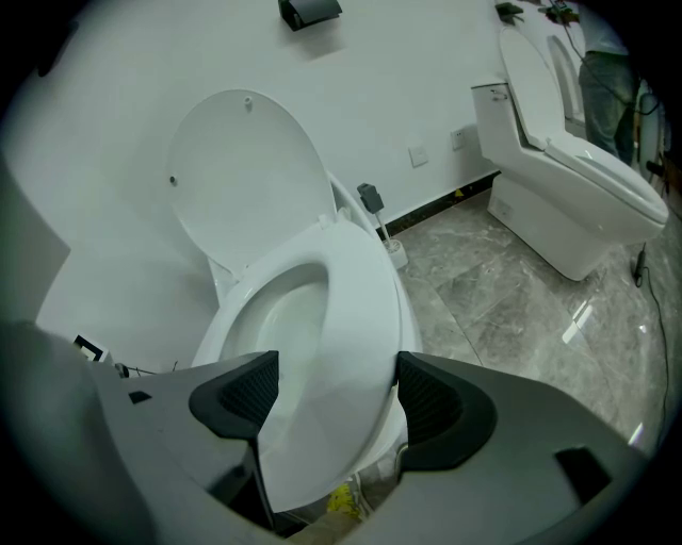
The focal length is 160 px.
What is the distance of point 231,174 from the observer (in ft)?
0.90

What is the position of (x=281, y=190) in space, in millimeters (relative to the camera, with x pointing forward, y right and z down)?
(304, -118, -172)

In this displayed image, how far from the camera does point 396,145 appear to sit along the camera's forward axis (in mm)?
537

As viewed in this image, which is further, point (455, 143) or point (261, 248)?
point (455, 143)

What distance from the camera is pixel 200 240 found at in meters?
0.33

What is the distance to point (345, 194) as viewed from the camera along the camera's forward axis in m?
0.30

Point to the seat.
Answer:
[352,308]

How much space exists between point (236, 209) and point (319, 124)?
1.438 feet

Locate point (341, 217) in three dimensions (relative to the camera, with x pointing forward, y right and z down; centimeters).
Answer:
(32.7, 0.5, -11.5)

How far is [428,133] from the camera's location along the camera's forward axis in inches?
20.05

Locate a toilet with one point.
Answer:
[575, 193]

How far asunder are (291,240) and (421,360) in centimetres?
34.4

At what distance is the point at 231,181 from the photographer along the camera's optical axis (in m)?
0.28

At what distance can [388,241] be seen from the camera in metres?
0.70

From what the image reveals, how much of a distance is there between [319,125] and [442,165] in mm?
590

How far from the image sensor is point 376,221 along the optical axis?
30.19 inches

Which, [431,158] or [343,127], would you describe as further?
[431,158]

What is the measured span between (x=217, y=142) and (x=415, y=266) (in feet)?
2.52

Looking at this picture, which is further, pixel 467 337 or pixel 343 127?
pixel 343 127
